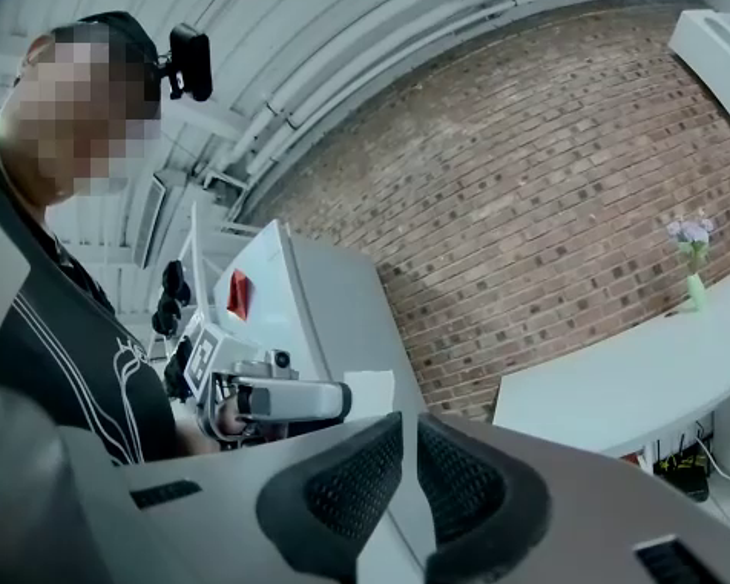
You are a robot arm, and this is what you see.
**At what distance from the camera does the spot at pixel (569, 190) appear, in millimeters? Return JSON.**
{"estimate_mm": 728}

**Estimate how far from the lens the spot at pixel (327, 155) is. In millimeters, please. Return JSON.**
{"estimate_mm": 1551}

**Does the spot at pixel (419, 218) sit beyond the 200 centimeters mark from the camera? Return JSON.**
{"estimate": false}

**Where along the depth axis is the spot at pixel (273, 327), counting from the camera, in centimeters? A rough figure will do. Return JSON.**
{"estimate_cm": 74}

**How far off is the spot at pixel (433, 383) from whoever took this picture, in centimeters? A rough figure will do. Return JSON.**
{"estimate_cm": 109}

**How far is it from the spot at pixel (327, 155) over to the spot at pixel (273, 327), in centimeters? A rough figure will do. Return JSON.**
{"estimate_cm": 136}

